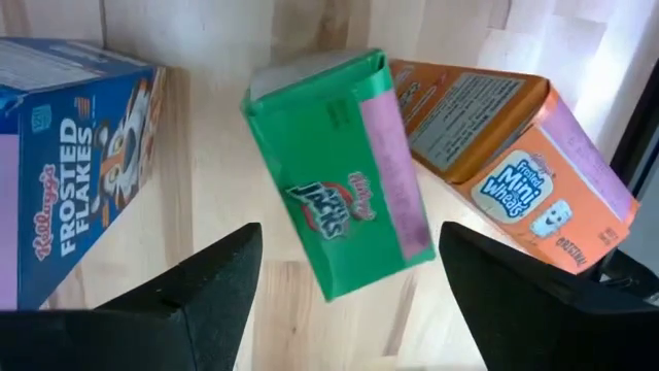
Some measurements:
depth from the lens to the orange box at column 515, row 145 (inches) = 4
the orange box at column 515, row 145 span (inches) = 5
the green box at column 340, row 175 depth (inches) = 4
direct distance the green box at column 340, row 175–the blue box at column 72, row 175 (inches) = 3
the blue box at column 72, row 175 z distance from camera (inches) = 4
